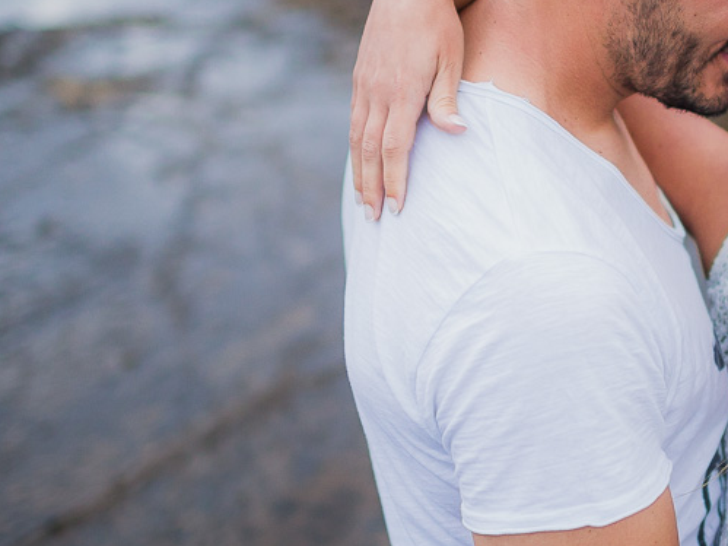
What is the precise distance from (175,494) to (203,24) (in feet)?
13.2

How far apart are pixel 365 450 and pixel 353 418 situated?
0.73 ft

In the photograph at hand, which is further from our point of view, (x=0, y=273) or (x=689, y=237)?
(x=0, y=273)

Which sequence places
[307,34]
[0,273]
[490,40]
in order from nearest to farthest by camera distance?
[490,40] → [0,273] → [307,34]

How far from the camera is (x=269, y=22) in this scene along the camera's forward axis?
685cm

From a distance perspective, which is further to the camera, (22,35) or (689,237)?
(22,35)

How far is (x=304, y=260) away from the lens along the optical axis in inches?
181

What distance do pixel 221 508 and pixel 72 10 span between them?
15.0 ft

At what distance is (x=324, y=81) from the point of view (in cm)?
606

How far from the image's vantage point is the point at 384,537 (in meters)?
3.33

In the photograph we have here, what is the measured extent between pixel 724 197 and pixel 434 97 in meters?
0.72

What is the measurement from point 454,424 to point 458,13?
801mm

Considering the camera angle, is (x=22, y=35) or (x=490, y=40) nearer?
(x=490, y=40)

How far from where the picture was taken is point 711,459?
1551 mm

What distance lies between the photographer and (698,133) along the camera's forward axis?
195 cm

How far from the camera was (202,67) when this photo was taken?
20.9 ft

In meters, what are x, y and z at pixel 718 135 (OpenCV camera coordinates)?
(0.66, -0.26, 1.96)

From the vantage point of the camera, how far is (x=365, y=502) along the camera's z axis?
137 inches

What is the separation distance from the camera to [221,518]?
3462 mm

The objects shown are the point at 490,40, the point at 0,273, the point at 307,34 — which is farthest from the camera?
the point at 307,34

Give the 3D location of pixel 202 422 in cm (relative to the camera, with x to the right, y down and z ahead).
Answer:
(-53, 50, 383)

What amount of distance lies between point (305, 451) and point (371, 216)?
2.34m

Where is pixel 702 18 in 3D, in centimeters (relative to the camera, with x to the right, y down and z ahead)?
(49, -37, 153)
